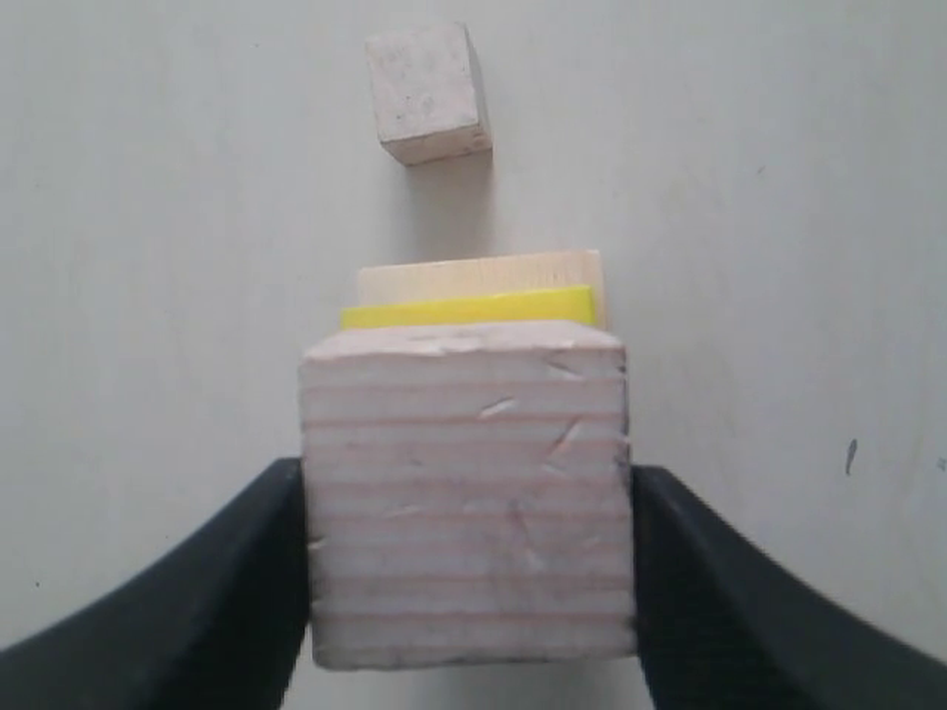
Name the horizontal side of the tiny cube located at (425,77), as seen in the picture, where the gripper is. Right.
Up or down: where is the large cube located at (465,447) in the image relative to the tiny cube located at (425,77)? Down.
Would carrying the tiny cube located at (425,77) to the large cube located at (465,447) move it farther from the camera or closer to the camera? Closer.
